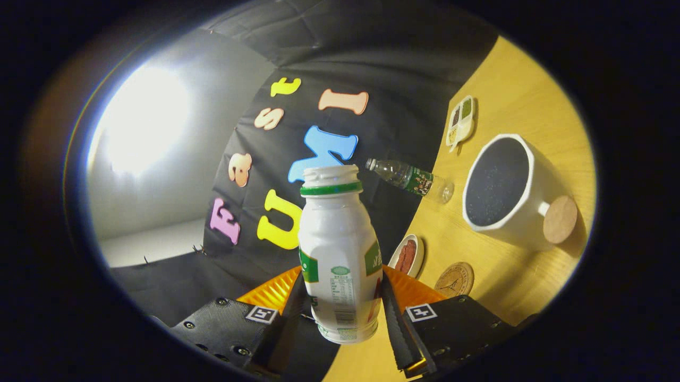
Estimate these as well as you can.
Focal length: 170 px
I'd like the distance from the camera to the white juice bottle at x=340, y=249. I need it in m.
About 0.089 m.
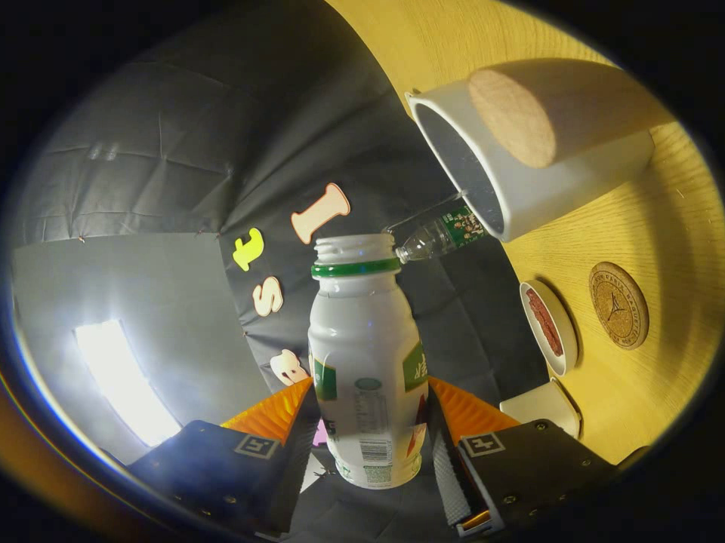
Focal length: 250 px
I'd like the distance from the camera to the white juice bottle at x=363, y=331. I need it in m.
About 0.089 m.
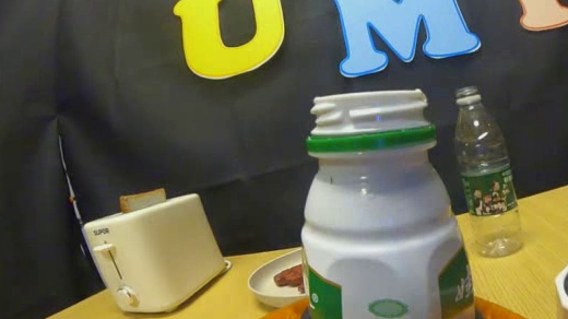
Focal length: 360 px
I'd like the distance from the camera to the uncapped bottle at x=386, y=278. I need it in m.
About 0.086 m.
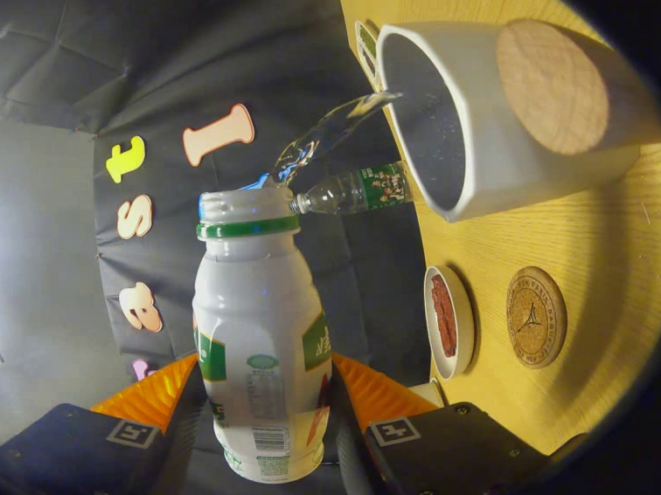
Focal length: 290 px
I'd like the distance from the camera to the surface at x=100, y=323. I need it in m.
About 1.179 m.
